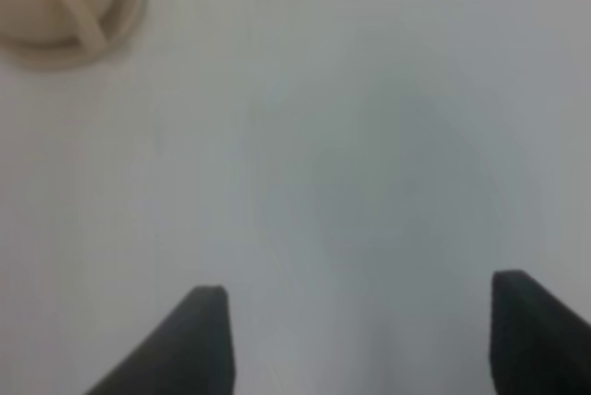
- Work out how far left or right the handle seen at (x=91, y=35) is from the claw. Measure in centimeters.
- 16.4 centimeters left, approximately.
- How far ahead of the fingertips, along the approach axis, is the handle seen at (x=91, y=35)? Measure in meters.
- 0.321 meters forward.
